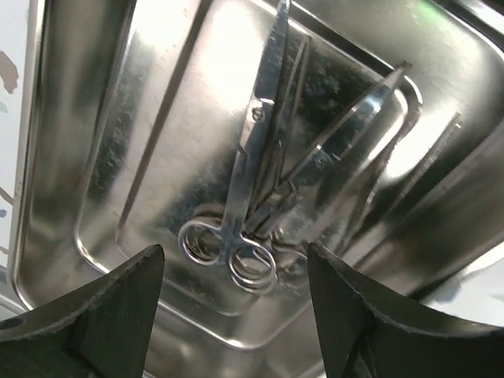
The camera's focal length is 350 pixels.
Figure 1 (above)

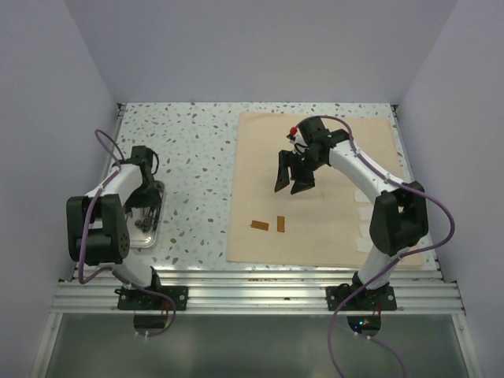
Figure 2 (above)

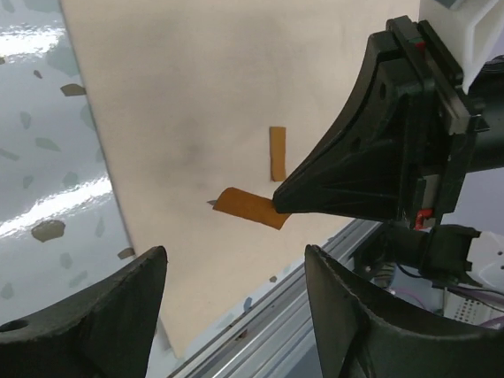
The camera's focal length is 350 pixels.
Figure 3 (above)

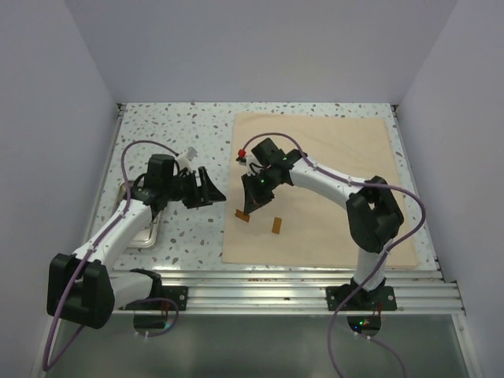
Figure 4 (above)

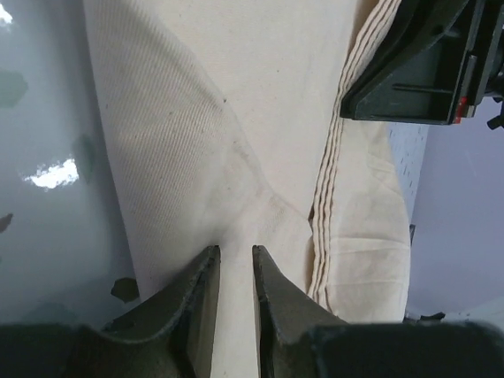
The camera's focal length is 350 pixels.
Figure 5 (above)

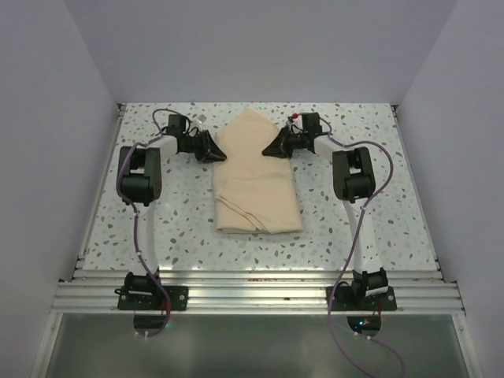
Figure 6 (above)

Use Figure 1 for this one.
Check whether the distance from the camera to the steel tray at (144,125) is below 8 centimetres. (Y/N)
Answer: N
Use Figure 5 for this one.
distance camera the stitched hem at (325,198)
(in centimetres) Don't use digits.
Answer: twenty-five centimetres
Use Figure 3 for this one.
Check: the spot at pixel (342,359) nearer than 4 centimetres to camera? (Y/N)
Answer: N
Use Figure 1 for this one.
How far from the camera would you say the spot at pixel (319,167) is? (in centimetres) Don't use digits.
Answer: fifteen centimetres
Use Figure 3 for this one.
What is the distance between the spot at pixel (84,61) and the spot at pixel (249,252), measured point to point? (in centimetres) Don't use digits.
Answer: twenty-two centimetres
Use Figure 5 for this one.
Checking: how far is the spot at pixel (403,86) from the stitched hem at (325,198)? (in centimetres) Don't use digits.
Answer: ten centimetres
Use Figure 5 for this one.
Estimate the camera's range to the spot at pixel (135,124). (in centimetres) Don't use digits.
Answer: ten centimetres
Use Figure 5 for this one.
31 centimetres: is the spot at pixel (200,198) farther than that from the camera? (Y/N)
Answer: N
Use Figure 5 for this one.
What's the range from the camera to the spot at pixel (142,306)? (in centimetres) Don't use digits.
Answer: eight centimetres
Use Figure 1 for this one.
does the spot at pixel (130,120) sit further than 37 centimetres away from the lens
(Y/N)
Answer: N
